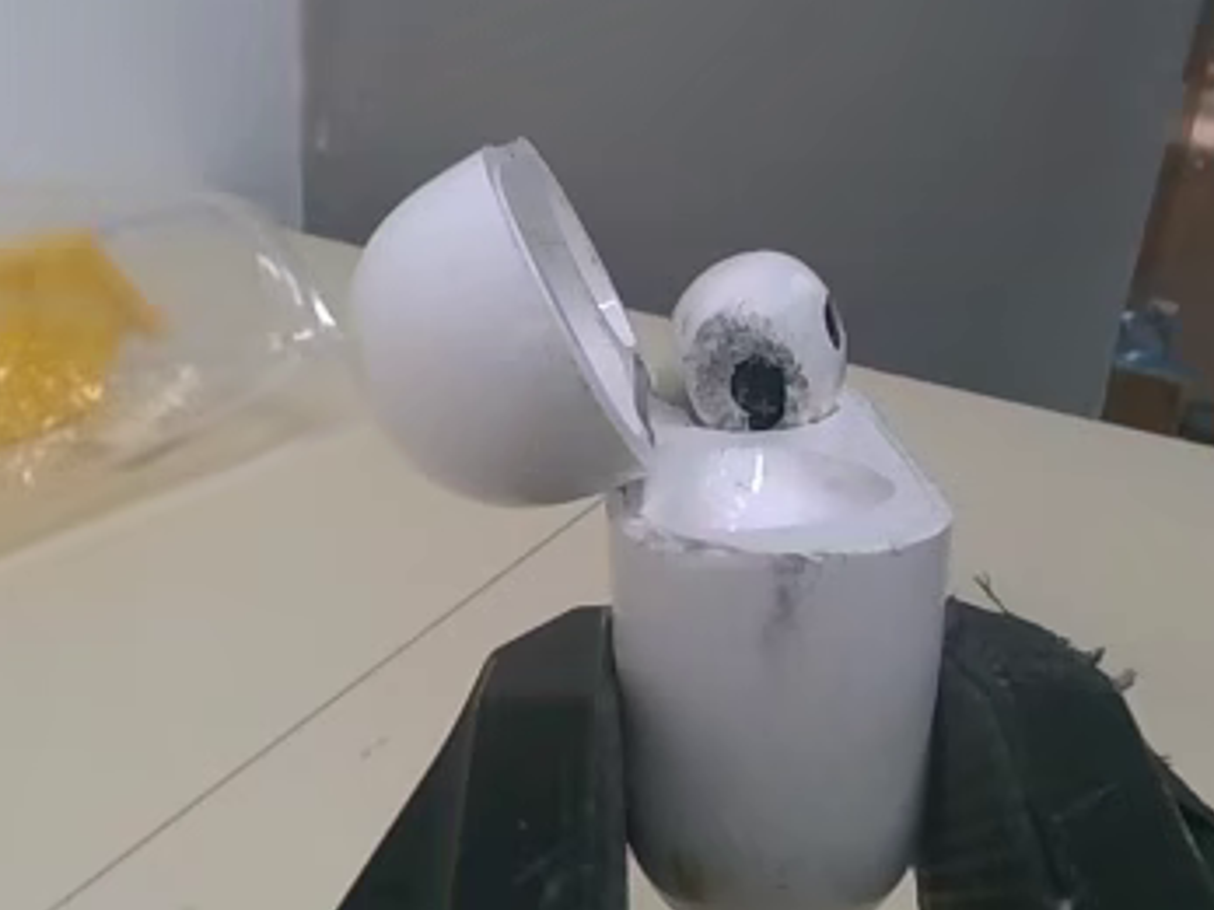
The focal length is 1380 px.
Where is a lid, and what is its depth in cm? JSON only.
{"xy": [498, 355], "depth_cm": 7.3}
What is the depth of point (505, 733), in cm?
7.5
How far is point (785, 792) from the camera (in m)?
0.077
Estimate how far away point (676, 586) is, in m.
0.075
